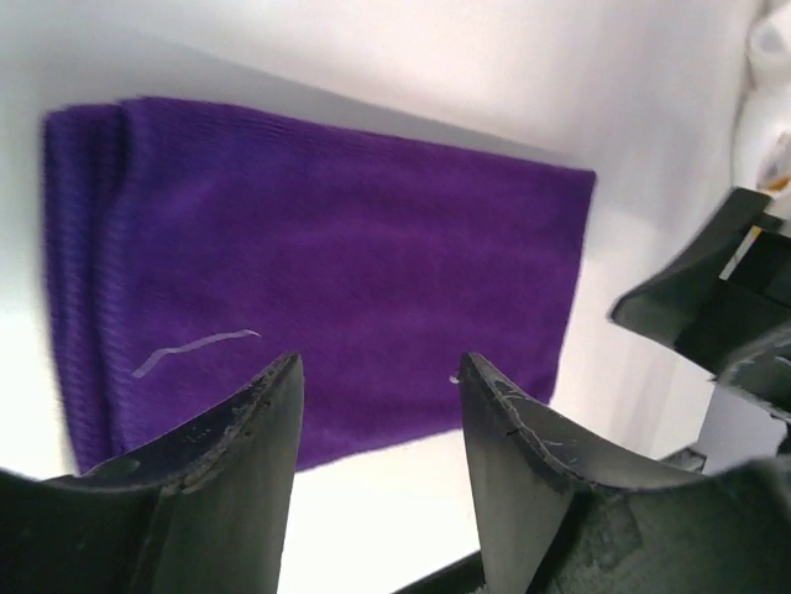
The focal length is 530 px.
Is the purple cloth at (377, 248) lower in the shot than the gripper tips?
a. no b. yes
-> a. no
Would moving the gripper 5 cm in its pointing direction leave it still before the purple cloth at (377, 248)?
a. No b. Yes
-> b. Yes
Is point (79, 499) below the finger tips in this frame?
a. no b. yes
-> b. yes
